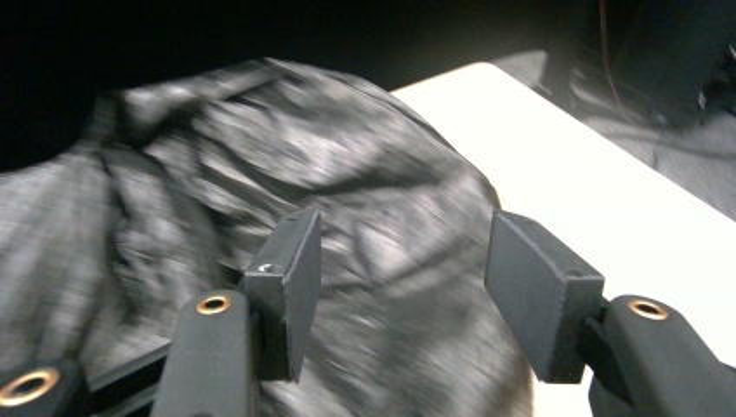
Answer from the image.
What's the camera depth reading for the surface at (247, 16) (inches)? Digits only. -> 37.9
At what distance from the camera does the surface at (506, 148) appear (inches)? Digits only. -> 19.3
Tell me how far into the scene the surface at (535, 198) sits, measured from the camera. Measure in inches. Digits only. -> 16.9
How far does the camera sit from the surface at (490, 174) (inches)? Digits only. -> 18.2
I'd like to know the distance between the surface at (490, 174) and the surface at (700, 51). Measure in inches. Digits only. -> 50.5
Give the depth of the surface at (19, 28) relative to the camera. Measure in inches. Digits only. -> 32.2
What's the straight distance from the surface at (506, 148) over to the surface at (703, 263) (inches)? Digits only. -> 9.2
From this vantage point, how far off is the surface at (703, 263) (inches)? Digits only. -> 14.0
